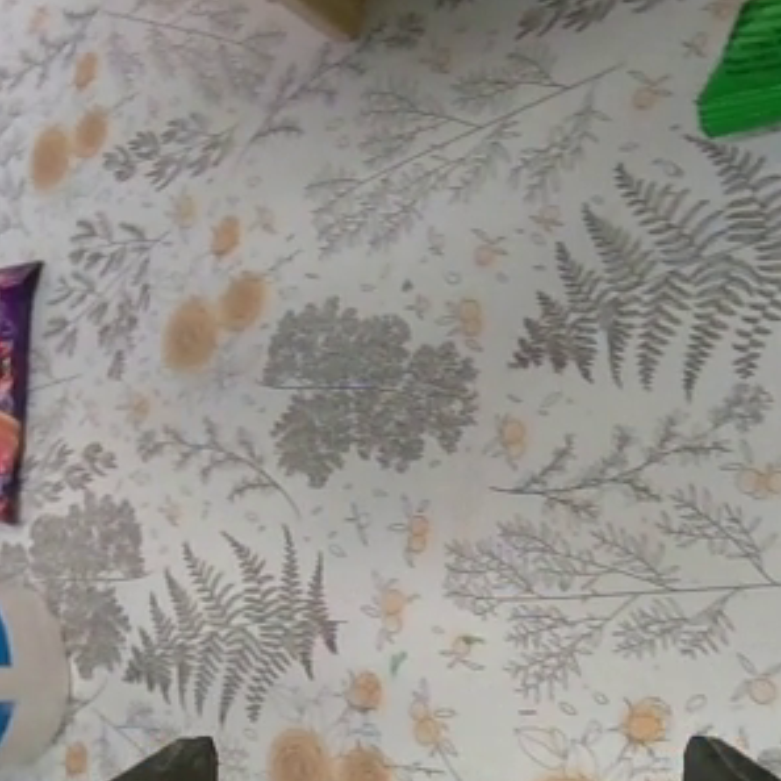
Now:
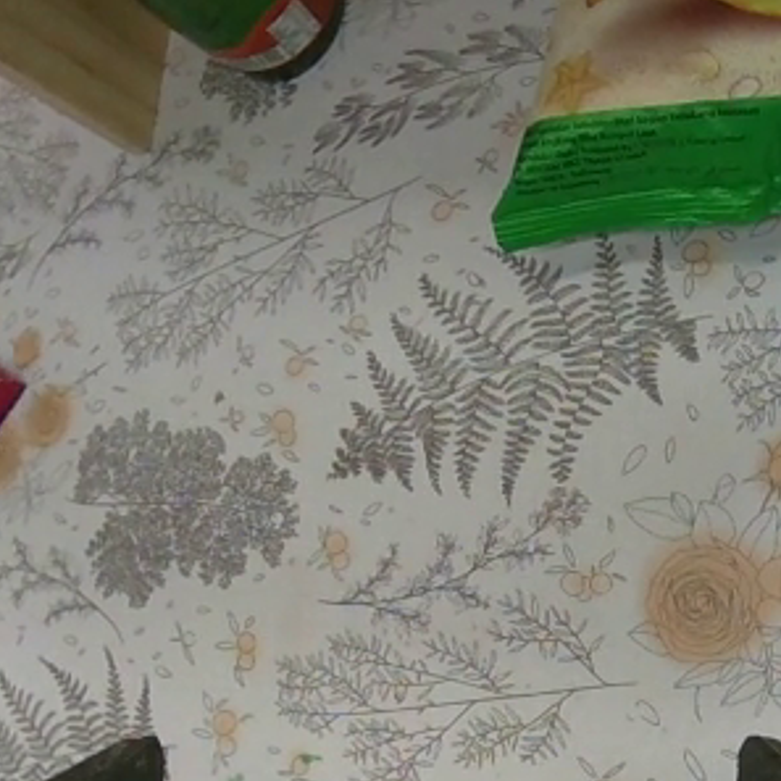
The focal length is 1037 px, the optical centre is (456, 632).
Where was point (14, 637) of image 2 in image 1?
[200, 512]
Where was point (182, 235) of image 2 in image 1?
[381, 123]
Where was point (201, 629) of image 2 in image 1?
[375, 511]
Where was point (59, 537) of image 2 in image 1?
[246, 418]
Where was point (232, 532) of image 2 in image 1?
[412, 418]
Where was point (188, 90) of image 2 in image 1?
out of view
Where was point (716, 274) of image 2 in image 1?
out of view
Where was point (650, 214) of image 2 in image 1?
out of view
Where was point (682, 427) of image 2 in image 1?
out of view
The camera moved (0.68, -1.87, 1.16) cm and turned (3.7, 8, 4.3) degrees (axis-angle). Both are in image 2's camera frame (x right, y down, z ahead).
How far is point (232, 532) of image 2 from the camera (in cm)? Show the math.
Same point in image 1: (412, 418)
Lens distortion: small
With the camera's turn undone = (412, 418) rotated by (-3.7, -8, -4.3) degrees = (253, 493)
Parallax in y = 493 − 532 = -39 px
Pixels from centre = 493 − 632 = -139 px
Depth = (focal length × move down − pixels from centre × move ahead) / parallax = (1037 × (-1.87) − (-139) × 1.16) / (-39) = (-1939.19 − (-161.24)) / (-39) = -1777.95 / (-39) = 45.6 cm
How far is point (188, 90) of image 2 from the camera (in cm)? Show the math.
Same point in image 1: out of view, so can't triangulate
Depth ≈ 46.9 cm
